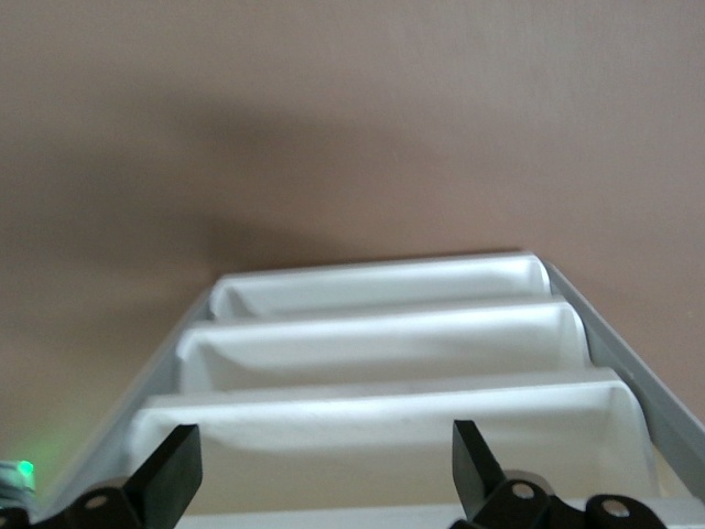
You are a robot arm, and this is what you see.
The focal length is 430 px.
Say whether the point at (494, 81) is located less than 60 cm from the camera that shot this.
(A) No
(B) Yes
(B)
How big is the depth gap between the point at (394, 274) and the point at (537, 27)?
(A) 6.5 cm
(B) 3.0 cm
(A)
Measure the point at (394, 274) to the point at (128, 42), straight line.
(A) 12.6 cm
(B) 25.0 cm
(B)
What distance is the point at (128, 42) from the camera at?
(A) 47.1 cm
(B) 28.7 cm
(B)
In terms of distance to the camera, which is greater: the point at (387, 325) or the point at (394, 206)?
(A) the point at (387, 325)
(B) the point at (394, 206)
(B)
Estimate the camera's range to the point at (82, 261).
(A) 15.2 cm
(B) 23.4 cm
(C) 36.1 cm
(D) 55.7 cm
(C)
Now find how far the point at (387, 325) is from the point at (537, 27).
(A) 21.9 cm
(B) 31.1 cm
(A)
